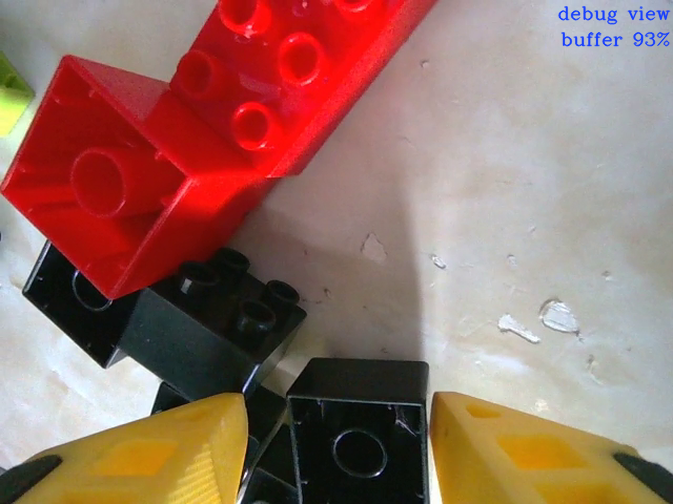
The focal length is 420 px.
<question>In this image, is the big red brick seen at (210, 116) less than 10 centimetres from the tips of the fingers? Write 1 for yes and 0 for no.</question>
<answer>1</answer>
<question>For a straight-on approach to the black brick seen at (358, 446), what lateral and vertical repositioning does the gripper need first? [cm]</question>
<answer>0.4 centimetres to the right, 1.2 centimetres down</answer>
